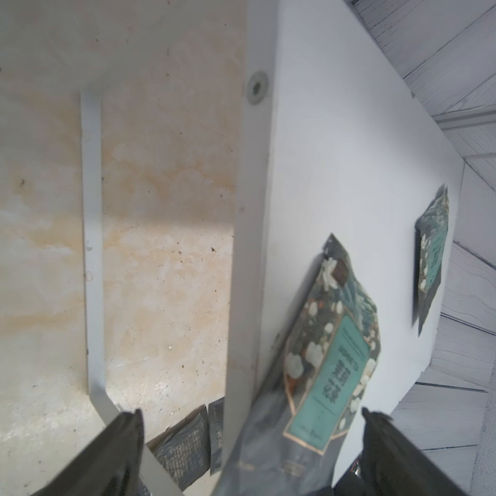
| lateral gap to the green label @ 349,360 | right by 4.2 cm |
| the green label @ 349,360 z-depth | 10.9 cm |
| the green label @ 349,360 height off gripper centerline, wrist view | up by 0.7 cm |
